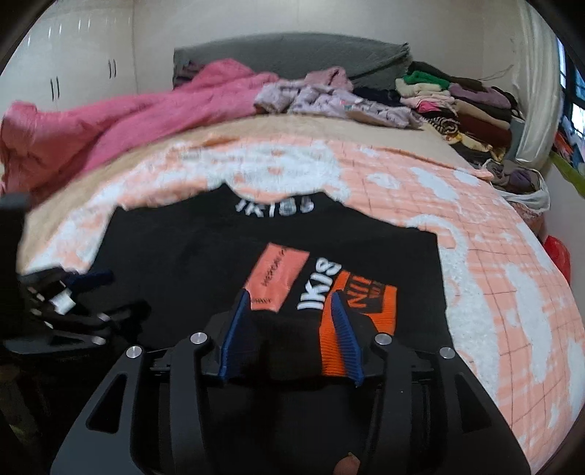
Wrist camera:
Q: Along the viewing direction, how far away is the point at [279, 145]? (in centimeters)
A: 47.1 centimeters
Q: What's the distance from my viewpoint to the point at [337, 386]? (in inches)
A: 4.9 inches
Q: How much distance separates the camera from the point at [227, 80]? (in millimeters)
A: 1270 millimeters
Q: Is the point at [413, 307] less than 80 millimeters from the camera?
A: Nope
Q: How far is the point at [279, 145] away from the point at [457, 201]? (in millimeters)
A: 390 millimeters
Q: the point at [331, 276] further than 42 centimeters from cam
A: Nope
